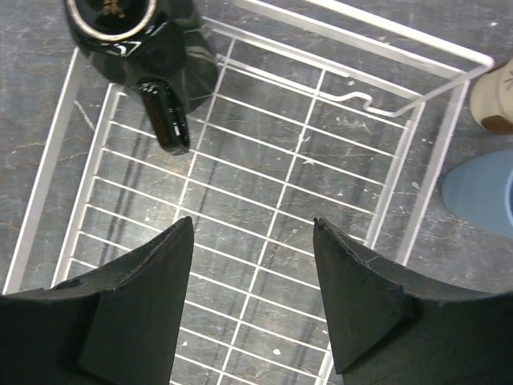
Please say distance from gripper finger tip until the blue tumbler. Answer in centimetres. Roughly is fine. -> 20 centimetres
How far are the gripper fingertips from the black mug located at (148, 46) in centimetres? Roughly is fine. -> 11 centimetres
